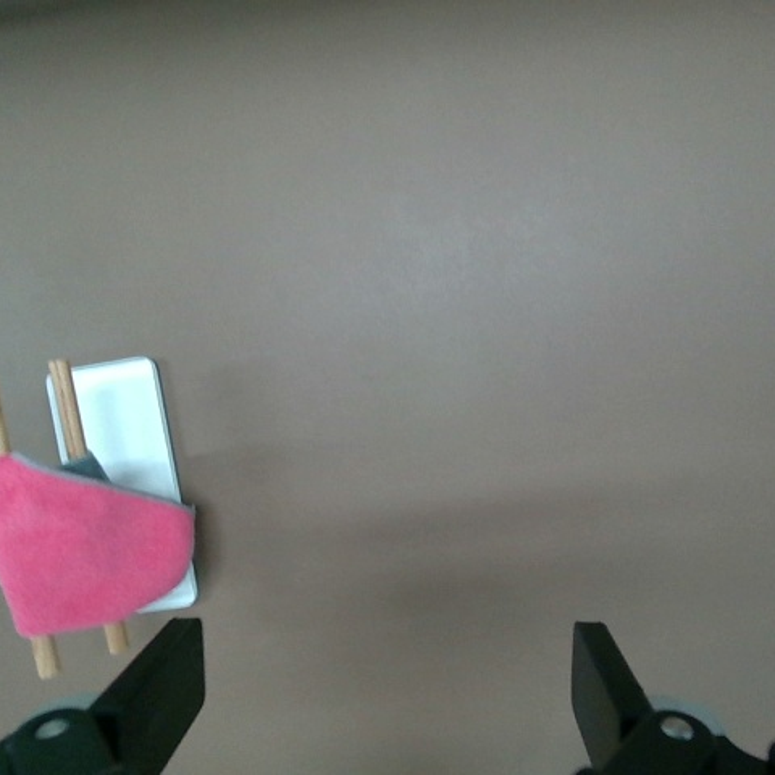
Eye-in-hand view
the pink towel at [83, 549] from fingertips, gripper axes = left 262 millimeters, down 87 millimeters and forward 313 millimeters
